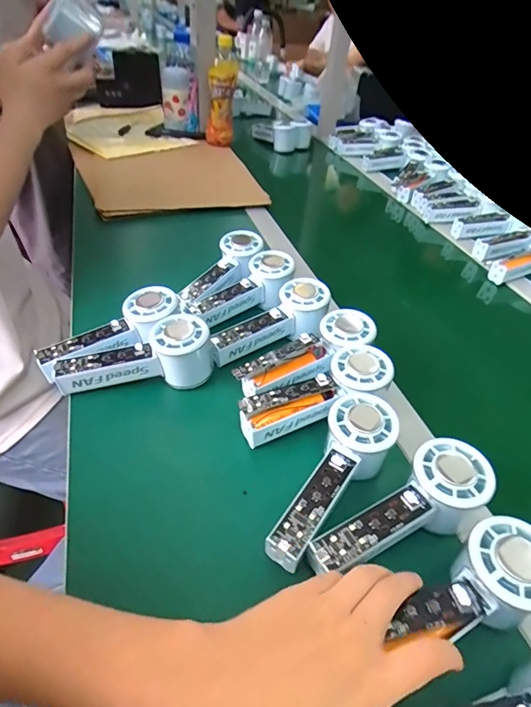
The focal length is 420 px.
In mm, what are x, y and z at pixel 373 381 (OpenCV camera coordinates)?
(100, 26, 391)

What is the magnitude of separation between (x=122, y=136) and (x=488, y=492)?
45.74 inches

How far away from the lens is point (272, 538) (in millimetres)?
300

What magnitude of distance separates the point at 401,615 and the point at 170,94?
49.80 inches

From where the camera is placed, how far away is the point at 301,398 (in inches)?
15.52

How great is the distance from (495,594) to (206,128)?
1.158 m

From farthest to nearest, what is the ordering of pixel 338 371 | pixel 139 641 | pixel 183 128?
1. pixel 183 128
2. pixel 338 371
3. pixel 139 641

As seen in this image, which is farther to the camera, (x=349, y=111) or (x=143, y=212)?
(x=349, y=111)

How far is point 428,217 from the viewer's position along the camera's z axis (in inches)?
32.68

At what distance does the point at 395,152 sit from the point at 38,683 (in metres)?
1.140

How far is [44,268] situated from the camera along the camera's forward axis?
1.067 metres

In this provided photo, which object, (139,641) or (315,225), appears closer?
(139,641)

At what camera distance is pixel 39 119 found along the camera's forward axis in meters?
0.565

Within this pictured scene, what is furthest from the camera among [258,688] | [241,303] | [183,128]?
[183,128]

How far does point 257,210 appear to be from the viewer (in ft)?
2.665

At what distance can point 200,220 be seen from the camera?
0.810 metres

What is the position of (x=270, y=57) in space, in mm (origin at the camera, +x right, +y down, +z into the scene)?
(24, -1396, 1993)

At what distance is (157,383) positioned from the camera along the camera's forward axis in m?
0.443

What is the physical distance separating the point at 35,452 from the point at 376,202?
3.769ft

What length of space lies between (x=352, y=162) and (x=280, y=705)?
3.714 feet

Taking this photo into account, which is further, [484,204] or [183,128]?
[183,128]

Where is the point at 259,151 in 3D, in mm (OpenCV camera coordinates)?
(-17, -601, 1255)

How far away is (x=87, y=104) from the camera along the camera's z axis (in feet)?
4.256
